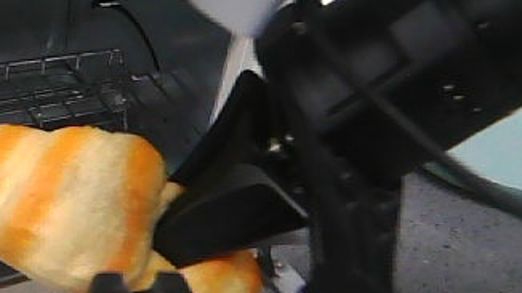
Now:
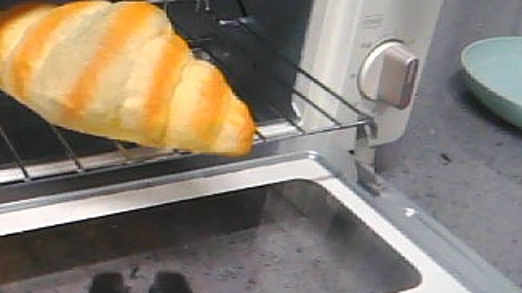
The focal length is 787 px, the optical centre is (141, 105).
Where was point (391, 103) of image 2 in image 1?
hidden
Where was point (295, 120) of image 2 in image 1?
hidden
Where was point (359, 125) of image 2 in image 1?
hidden
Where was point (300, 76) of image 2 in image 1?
hidden
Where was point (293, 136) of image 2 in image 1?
hidden
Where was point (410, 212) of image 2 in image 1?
out of view
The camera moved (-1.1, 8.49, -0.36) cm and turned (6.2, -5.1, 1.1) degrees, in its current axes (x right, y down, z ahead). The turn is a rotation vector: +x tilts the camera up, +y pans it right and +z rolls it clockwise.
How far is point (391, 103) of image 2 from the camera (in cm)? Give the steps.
Same point in image 1: hidden, so can't triangulate
Estimated depth ≈ 43.8 cm
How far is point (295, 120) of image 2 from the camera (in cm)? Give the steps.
Same point in image 1: hidden, so can't triangulate
Estimated depth ≈ 44.9 cm
